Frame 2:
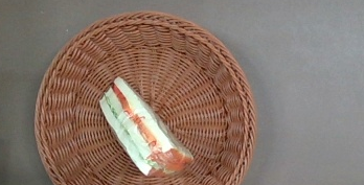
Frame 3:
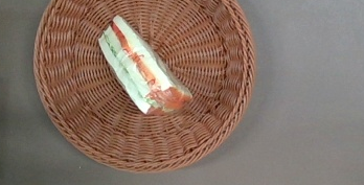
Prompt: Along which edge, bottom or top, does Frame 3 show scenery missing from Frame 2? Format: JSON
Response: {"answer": "bottom"}

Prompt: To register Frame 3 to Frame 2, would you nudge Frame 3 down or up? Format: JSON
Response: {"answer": "down"}

